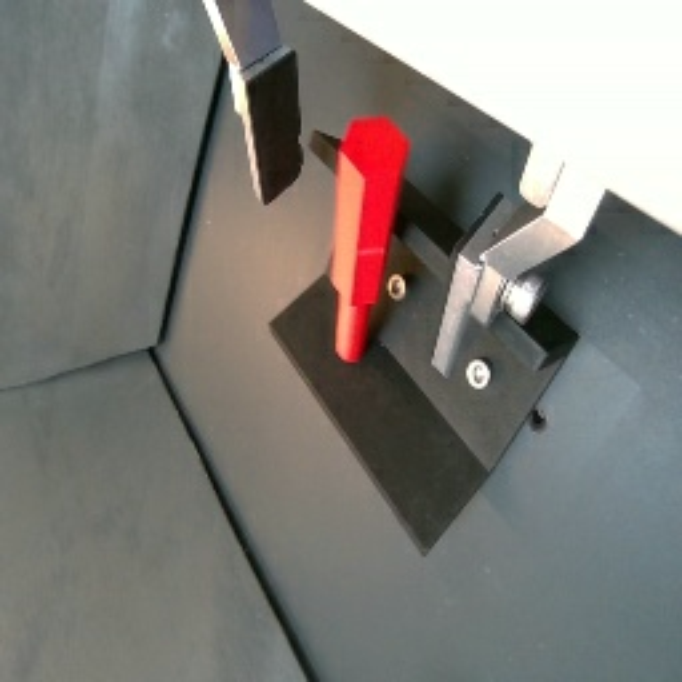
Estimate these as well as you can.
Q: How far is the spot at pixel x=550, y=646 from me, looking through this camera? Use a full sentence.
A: The distance from the camera to the spot at pixel x=550, y=646 is 178 mm.
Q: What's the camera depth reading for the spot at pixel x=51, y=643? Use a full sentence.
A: Measured from the camera, the spot at pixel x=51, y=643 is 307 mm away.
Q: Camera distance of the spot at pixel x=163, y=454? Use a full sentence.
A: The distance between the lens and the spot at pixel x=163, y=454 is 354 mm.
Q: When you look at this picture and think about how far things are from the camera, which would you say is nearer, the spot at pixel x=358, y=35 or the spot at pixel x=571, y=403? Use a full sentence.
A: Measured from the camera, the closer of the spot at pixel x=358, y=35 and the spot at pixel x=571, y=403 is the spot at pixel x=571, y=403.
